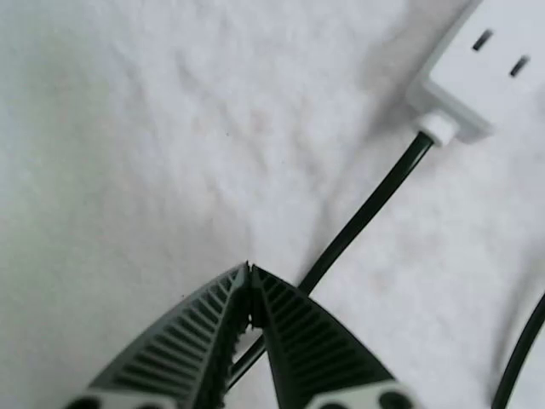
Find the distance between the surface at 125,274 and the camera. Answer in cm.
Seen from the camera, the surface at 125,274 lies at a depth of 16.0cm.
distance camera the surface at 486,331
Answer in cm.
The estimated depth of the surface at 486,331 from the camera is 13.5cm.
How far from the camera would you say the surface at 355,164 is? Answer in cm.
The camera sees the surface at 355,164 at a depth of 13.9cm.
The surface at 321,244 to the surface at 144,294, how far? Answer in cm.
The actual distance between the surface at 321,244 and the surface at 144,294 is close to 7.6cm.
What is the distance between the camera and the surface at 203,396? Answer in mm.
From the lens, the surface at 203,396 is about 79mm away.
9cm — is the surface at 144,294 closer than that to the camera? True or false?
False.
